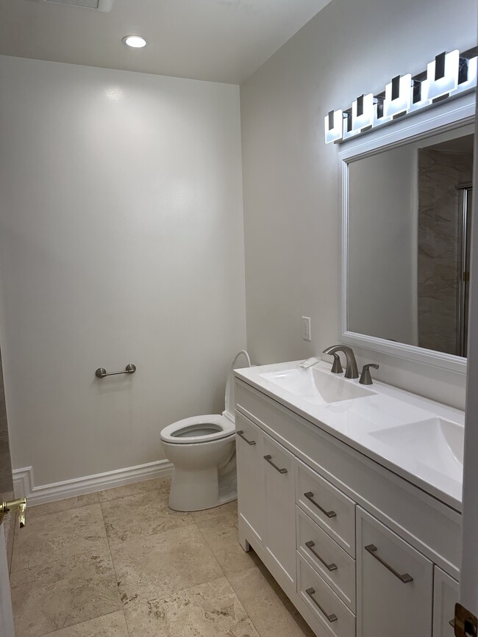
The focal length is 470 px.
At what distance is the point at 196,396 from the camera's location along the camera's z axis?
3.14 metres

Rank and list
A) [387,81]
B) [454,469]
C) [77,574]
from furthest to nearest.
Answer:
[77,574] → [387,81] → [454,469]

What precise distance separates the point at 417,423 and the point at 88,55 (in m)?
2.48

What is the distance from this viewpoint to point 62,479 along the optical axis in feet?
9.36

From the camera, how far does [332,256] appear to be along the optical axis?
2.19 metres

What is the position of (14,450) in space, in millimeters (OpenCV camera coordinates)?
(-1304, 768, 2719)

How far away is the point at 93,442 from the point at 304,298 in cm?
159

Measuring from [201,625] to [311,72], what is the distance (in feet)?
8.08

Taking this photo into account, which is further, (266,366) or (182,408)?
(182,408)

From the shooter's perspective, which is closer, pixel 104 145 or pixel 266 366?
pixel 266 366

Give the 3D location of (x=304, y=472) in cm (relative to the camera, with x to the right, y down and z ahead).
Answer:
(23, 54, 164)

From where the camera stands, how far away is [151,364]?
9.86 feet

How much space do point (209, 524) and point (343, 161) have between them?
1.95 meters

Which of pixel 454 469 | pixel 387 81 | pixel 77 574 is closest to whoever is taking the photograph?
pixel 454 469

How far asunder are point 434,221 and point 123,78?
6.83 ft

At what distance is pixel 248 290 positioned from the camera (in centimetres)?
313

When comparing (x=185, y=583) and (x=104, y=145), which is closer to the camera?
(x=185, y=583)

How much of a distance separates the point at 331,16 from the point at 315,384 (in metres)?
1.63

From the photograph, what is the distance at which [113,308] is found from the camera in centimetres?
288

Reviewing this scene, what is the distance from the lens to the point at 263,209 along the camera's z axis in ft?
9.24

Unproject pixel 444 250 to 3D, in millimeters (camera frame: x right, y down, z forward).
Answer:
(698, -232, 1591)

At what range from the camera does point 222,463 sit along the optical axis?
9.13 feet

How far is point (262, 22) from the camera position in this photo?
2230 mm
